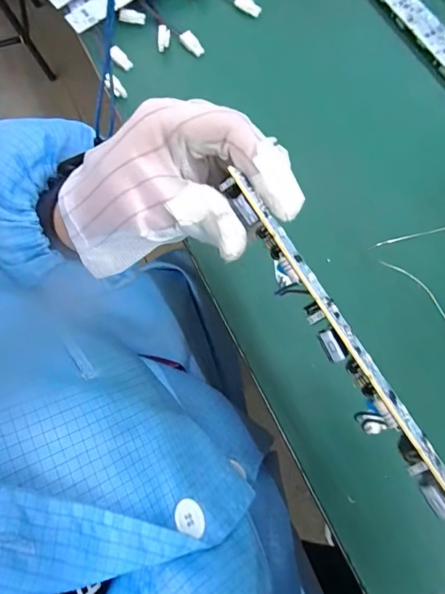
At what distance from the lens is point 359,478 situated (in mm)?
276

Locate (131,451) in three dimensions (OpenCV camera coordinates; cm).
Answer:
(-4.7, 7.8, 21.5)

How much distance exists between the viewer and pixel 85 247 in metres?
0.207

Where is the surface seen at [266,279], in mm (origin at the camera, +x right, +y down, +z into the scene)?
(31, -13, 303)

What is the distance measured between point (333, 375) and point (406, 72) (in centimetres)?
27.8

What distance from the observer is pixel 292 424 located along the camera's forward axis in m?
0.299

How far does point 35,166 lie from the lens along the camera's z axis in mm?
218

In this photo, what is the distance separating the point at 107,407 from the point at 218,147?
5.49 inches

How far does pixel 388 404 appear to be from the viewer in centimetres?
16.0

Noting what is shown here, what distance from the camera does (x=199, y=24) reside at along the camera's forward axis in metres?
0.387

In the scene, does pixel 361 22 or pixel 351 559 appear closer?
pixel 351 559

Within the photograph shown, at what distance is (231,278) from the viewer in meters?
0.302

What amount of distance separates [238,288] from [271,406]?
8.7 cm

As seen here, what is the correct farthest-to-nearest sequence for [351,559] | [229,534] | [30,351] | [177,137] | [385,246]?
[385,246] > [351,559] > [229,534] > [30,351] > [177,137]

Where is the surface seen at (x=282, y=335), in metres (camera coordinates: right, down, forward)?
(0.043, 0.027, 0.308)

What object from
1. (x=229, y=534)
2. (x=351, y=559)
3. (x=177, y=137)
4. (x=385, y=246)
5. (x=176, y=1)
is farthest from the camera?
(x=176, y=1)

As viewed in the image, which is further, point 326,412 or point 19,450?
point 326,412

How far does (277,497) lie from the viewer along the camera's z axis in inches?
13.97

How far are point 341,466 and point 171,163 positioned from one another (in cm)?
22.0

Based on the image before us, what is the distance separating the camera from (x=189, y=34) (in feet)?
1.217

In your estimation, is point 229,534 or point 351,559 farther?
point 351,559

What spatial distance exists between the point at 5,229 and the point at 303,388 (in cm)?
21.8

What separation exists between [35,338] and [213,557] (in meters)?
0.143
